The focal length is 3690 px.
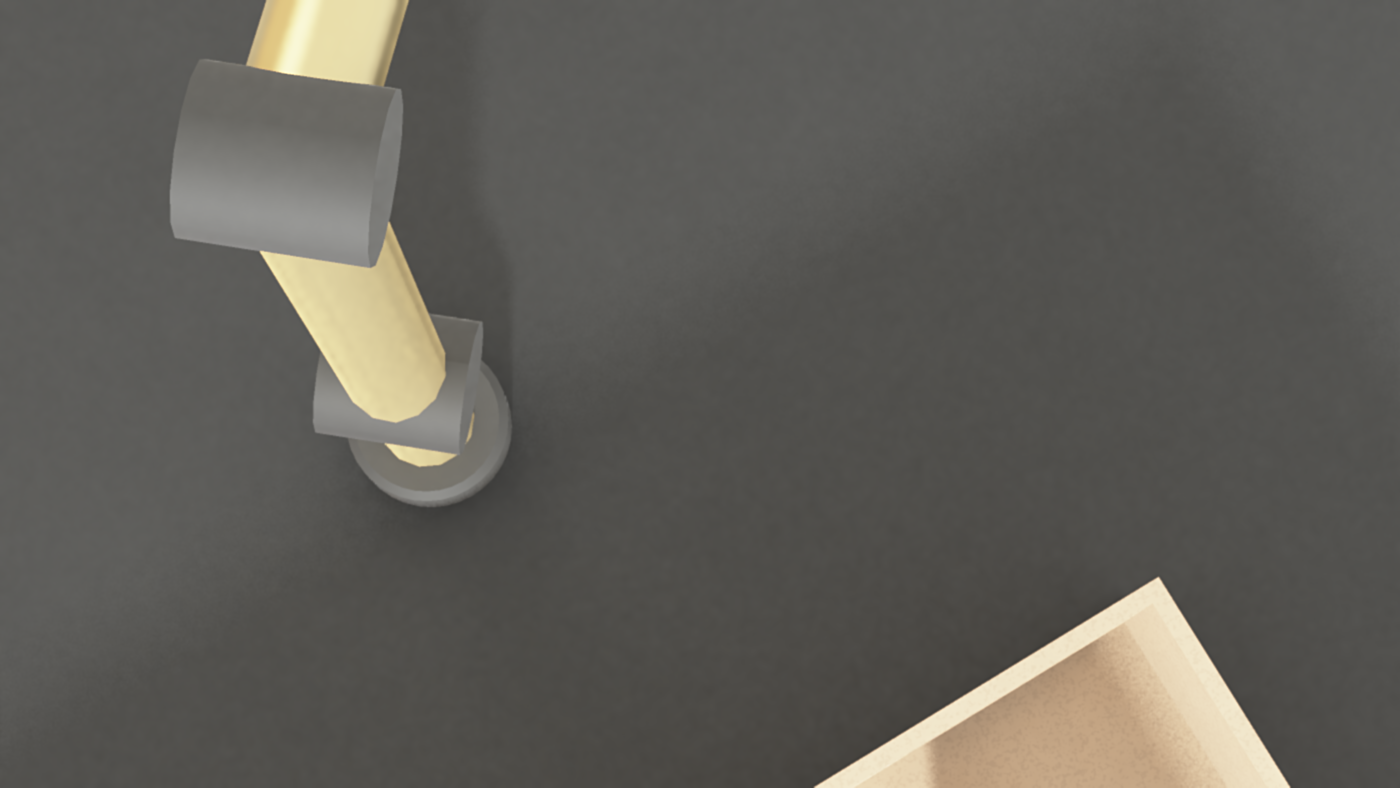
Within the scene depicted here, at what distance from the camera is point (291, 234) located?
113.6 centimetres

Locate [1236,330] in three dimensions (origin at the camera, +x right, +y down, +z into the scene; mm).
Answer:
(253, -30, 1738)

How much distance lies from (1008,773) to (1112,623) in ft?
0.450

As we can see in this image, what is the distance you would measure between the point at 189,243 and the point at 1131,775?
508mm

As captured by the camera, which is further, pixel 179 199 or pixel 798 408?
pixel 798 408

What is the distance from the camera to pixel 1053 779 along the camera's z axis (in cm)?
170.8

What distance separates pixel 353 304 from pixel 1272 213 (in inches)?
23.97

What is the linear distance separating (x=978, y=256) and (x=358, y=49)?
63.6 cm

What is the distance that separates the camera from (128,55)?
1760mm

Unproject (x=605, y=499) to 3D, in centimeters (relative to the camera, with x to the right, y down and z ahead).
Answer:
(-4.4, 4.9, 173.0)

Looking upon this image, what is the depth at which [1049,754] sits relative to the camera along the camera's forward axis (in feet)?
5.609

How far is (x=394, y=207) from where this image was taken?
68.86 inches

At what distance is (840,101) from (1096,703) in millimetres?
309

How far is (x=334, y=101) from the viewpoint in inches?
44.60

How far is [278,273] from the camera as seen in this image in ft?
4.087

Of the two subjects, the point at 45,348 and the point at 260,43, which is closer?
the point at 260,43

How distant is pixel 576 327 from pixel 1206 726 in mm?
348

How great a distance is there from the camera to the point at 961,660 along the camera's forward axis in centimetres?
171.9

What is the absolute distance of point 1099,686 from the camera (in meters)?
1.714

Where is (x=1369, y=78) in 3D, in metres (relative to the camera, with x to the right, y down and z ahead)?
(0.318, -0.150, 1.754)
